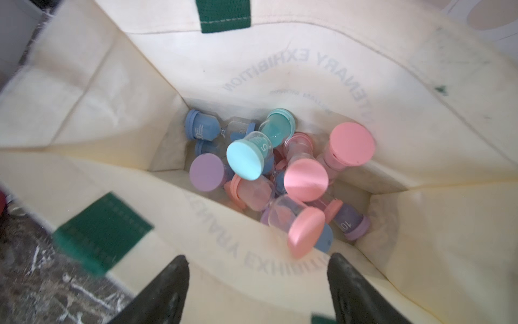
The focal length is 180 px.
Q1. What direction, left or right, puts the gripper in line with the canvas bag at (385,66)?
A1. Right, I think.

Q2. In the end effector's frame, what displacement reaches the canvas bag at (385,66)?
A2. Shift 9.0 centimetres right, 8.6 centimetres up and 8.1 centimetres forward.

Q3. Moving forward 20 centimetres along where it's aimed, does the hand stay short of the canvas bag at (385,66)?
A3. nope

